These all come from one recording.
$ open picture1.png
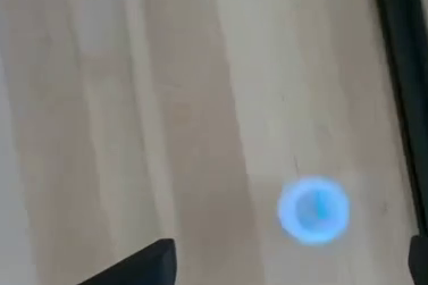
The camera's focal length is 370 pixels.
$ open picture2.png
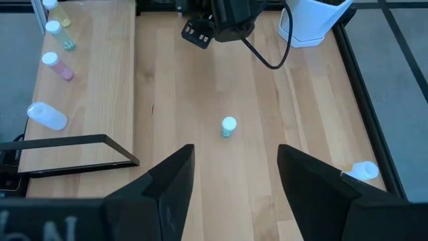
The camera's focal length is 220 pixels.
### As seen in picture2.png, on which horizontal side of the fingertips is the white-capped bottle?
left

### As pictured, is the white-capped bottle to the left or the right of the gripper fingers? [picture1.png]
right

